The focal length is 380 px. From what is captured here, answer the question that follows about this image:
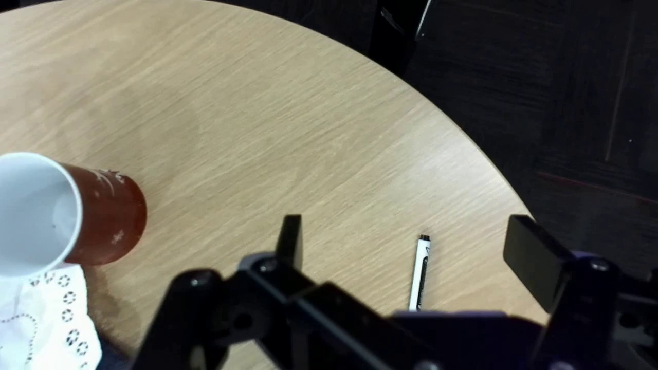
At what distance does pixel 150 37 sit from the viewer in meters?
0.38

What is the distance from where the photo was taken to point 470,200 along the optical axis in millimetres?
355

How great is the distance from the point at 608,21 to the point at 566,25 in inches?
5.22

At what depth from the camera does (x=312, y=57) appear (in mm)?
372

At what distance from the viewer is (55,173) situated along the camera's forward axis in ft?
1.04

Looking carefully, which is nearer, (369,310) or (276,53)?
(369,310)

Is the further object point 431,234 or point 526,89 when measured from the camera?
point 526,89

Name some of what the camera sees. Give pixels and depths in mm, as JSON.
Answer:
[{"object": "marker", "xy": [419, 275], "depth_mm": 335}]

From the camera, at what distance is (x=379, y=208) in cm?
35.5

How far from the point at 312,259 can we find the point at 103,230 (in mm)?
174

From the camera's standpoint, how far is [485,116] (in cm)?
112.7

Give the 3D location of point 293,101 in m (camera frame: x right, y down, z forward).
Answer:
(-0.037, -0.082, 0.367)

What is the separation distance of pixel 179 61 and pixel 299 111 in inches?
5.13

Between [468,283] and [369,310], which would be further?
[468,283]

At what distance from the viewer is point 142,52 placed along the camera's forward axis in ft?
1.23

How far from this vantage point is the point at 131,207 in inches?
13.30

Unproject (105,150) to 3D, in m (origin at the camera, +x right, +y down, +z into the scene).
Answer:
(-0.220, -0.035, 0.367)

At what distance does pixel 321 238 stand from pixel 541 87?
1.07 m
